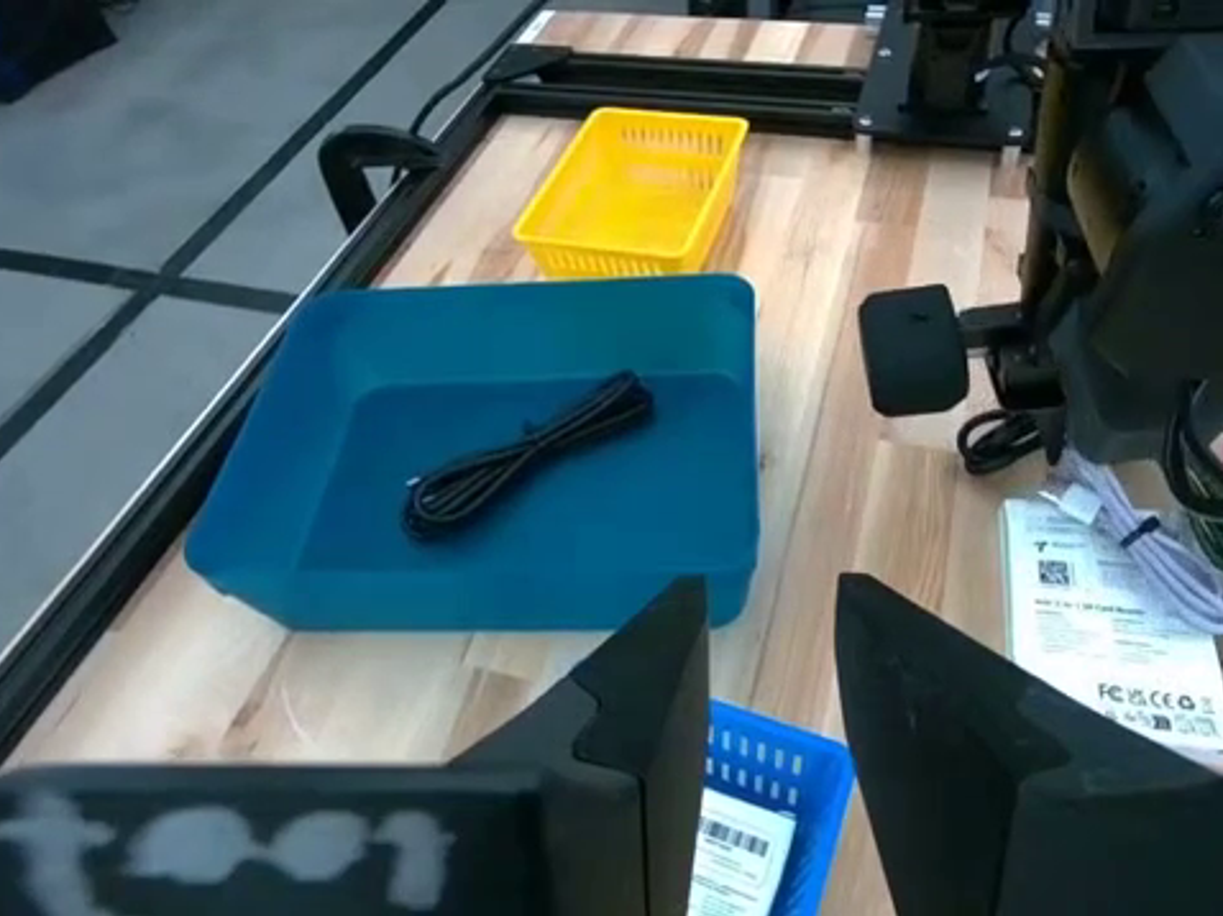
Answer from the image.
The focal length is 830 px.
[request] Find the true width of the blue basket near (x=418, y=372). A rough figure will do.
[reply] 26cm.
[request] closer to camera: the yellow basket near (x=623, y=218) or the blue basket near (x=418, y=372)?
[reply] The blue basket.
